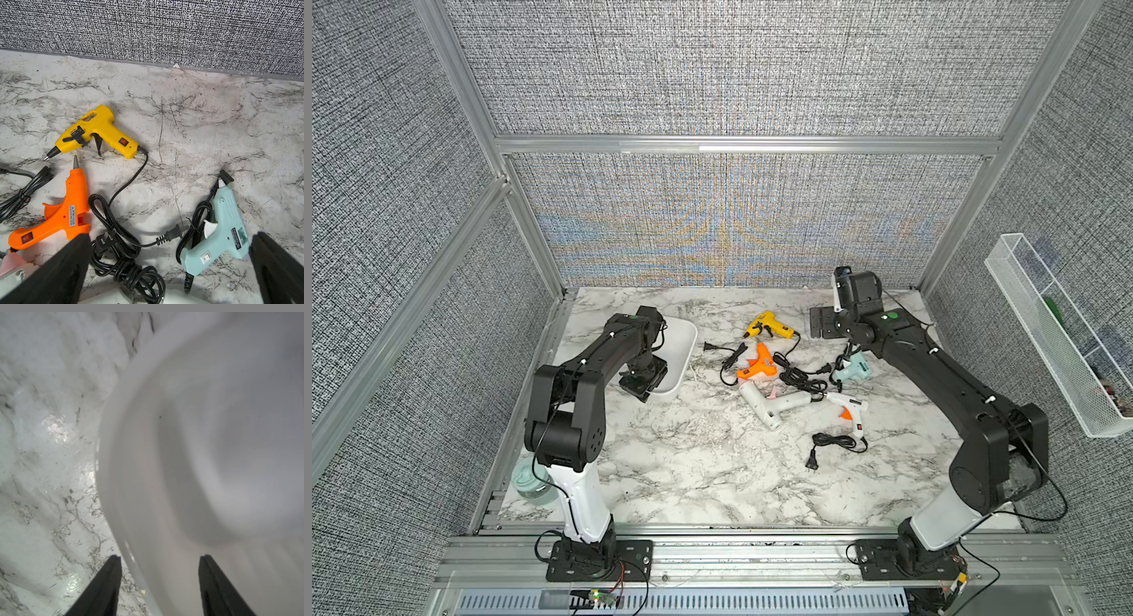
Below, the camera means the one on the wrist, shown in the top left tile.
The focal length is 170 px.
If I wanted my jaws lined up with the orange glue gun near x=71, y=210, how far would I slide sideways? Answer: 15.8 centimetres left.
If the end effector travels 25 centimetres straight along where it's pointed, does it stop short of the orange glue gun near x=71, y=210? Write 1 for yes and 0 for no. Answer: 0
